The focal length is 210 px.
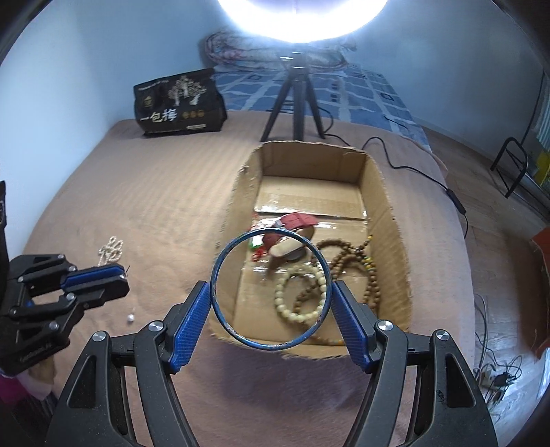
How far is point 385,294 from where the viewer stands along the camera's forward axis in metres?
0.19

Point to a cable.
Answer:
(454, 199)

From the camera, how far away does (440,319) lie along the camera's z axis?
0.19m

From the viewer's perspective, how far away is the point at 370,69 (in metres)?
1.03

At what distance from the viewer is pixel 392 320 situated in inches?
6.49

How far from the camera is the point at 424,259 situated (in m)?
0.24

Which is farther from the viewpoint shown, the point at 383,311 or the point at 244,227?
the point at 244,227

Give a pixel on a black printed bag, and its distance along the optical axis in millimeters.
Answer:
[179, 102], 394 millimeters

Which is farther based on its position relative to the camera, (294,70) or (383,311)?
(294,70)

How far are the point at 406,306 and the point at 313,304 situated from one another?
0.10 m

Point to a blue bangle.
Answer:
(220, 268)

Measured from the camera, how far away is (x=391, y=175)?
0.34 m

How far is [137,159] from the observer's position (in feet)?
1.33

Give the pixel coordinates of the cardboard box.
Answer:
[381, 193]

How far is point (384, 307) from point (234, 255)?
0.553 feet

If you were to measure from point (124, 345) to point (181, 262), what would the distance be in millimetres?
198

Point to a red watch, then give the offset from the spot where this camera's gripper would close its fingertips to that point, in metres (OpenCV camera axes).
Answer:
(295, 221), offset (0.023, -0.043, 0.078)

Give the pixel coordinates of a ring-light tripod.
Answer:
(297, 99)

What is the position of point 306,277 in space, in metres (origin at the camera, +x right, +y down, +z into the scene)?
(0.040, 0.054, 0.227)

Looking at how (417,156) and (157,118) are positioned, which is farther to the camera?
(157,118)

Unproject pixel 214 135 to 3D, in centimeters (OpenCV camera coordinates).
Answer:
(-12.8, -21.1, 43.5)

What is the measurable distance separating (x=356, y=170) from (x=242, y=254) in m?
0.21

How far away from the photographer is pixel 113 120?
0.53m
